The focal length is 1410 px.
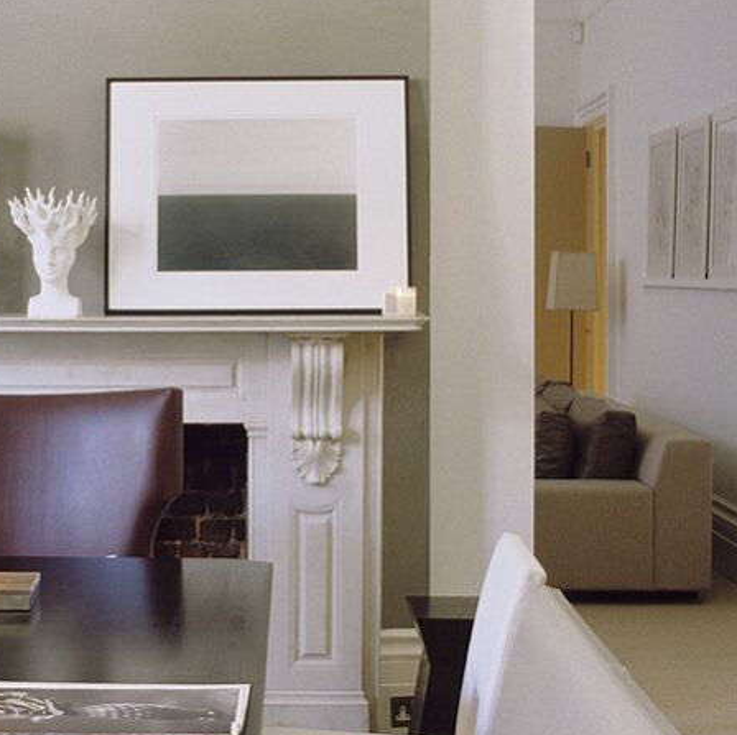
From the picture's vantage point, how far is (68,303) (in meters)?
3.52

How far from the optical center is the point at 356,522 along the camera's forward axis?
3655 millimetres

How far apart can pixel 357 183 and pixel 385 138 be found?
0.14 metres

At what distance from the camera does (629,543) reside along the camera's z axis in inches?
211

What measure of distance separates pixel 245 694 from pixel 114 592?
1.90 feet

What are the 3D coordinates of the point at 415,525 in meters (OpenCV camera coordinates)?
(0.12, 0.41, 3.75)

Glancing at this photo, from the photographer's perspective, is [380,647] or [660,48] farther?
[660,48]

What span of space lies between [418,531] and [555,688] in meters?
2.27

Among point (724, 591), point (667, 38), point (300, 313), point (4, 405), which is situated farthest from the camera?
point (667, 38)

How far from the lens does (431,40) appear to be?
12.4ft

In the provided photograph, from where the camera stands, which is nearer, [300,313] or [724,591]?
[300,313]

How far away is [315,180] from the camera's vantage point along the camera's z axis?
3.66m

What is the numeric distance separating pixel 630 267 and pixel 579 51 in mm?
1917

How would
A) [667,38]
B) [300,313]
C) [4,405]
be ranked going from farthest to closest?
[667,38] > [300,313] > [4,405]

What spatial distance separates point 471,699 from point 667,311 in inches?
209

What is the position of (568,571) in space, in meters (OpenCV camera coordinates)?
(0.74, 0.76, 5.42)

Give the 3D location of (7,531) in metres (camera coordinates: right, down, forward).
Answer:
(-0.69, 0.31, 2.68)

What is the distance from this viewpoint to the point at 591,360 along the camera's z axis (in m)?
9.43

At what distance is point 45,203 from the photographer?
352cm

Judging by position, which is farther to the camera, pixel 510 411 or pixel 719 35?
pixel 719 35

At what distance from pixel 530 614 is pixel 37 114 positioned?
2.41 meters

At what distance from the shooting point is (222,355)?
365 centimetres

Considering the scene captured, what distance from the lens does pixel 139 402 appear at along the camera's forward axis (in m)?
2.74
